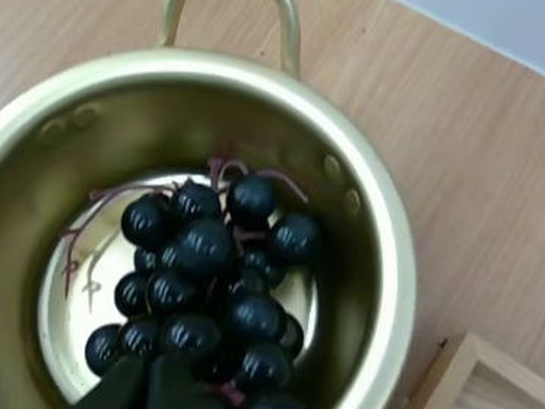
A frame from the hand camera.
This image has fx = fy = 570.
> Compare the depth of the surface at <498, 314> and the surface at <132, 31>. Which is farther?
the surface at <132, 31>
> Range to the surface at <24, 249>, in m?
0.229 meters
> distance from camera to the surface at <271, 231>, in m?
0.234 meters
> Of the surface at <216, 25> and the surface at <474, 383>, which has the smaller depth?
the surface at <474, 383>
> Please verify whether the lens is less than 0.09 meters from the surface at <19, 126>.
no
